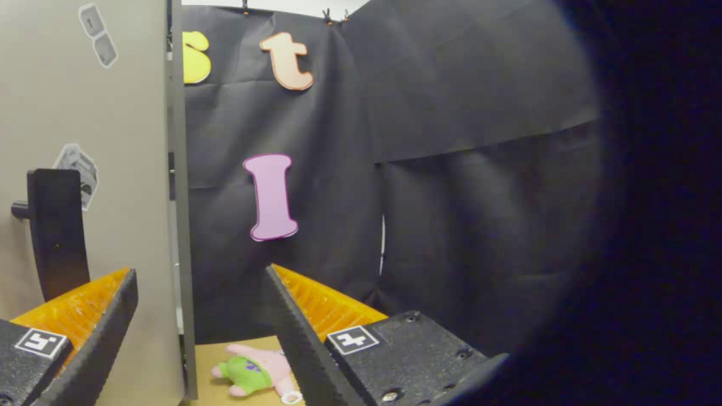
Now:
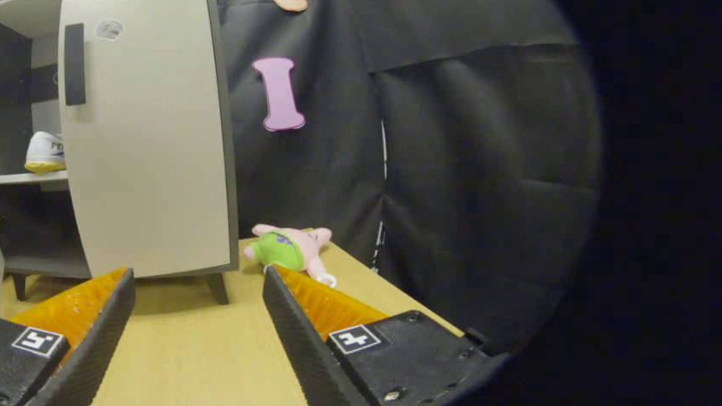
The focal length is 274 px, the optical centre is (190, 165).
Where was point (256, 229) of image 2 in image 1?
[228, 347]
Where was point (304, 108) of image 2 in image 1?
[298, 213]
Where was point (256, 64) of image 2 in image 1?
[248, 163]
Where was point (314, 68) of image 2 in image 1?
[314, 163]
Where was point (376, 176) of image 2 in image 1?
[370, 273]
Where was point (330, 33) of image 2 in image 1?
[335, 117]
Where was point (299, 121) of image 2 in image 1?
[291, 228]
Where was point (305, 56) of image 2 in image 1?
[304, 149]
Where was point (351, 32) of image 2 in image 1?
[359, 114]
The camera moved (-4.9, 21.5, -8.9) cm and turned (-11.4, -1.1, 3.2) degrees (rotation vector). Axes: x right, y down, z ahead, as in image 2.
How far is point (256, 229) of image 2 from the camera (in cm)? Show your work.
Same point in image 1: (228, 347)
Lens distortion: too large to triangulate
Depth by eye ≈ 75.0 cm
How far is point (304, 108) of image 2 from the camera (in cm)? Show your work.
Same point in image 1: (298, 213)
Lens distortion: too large to triangulate
Depth by eye ≈ 91.5 cm
